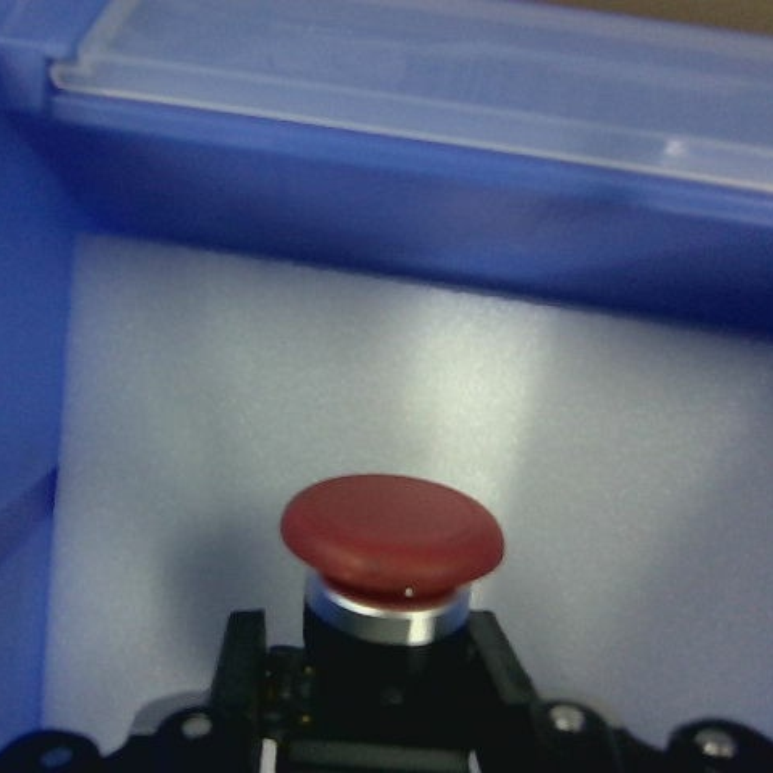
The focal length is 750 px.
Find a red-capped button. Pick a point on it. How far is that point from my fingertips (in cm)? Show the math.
Where the fingertips would meet: at (361, 656), depth ≈ 16.0 cm
Red-capped button: at (390, 538), depth ≈ 12.6 cm
Forward = object depth − fingertip depth = 12.6 − 16.0 = -3.4 cm
Right of the fingertips ≈ 0.2 cm
Down from the fingertips ≈ -3.2 cm
Distance = √(forward² + right² + down²) = √((-3.4)² + 0.2² + (-3.2)²) = 4.7 cm
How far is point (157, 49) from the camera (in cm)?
11.7
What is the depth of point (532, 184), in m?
0.12
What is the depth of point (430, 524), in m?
0.13
